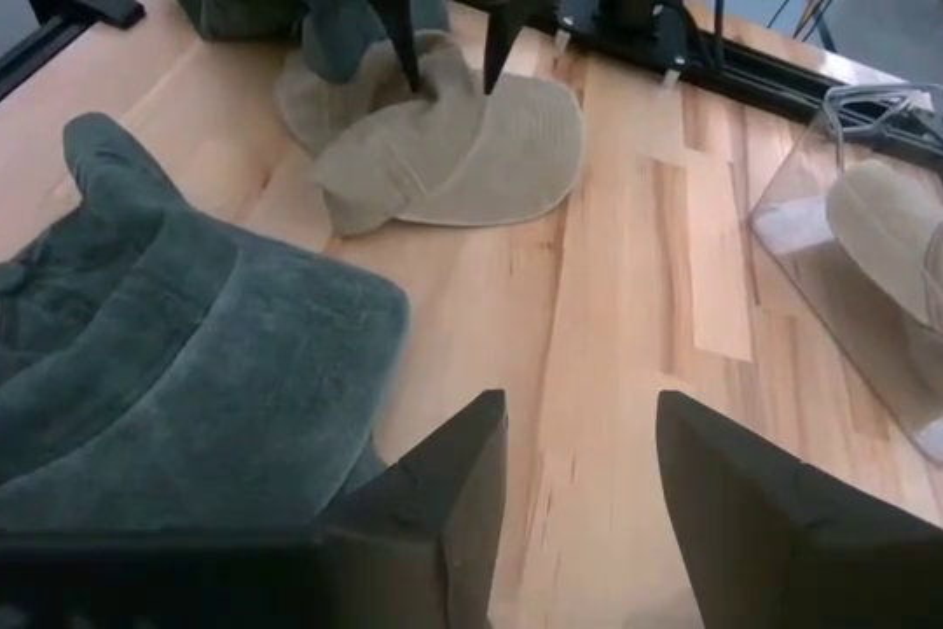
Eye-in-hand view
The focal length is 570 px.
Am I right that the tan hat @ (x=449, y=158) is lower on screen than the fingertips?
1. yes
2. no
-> 2
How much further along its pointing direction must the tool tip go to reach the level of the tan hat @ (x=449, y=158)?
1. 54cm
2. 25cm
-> 2
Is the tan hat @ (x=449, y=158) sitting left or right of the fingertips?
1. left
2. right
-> 1
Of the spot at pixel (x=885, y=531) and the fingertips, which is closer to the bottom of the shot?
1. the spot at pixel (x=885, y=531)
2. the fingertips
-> 1
